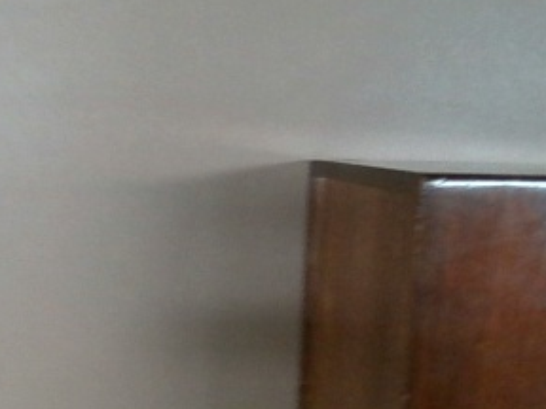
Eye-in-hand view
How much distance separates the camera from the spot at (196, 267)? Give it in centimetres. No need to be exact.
The spot at (196, 267) has a depth from the camera of 57 cm.
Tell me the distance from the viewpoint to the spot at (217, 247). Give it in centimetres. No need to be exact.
Relative to the camera, the spot at (217, 247) sits at a depth of 57 cm.
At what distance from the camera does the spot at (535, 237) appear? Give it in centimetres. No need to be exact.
From the lens, the spot at (535, 237) is about 39 cm away.
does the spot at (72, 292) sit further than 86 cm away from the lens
nope
